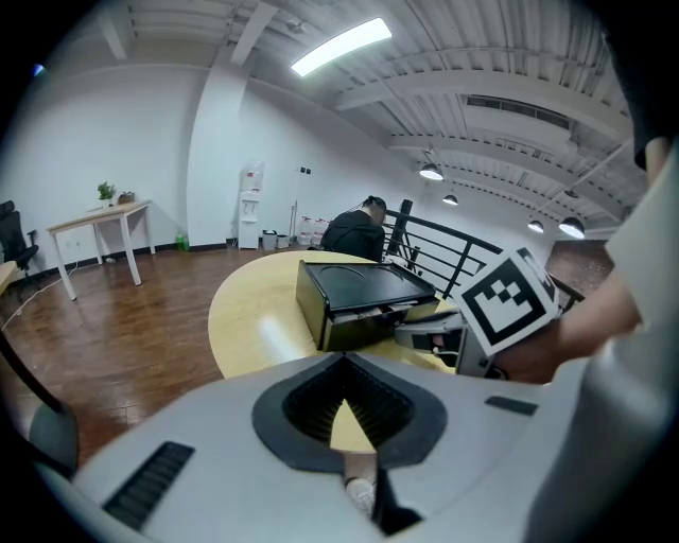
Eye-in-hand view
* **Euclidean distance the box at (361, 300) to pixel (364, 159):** 399 cm
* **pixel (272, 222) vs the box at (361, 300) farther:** pixel (272, 222)
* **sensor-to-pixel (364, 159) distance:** 319 cm
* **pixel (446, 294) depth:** 178 cm
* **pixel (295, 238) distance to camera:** 298 cm
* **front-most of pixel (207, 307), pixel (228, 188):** pixel (207, 307)
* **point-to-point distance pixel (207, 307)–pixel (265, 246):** 147 cm
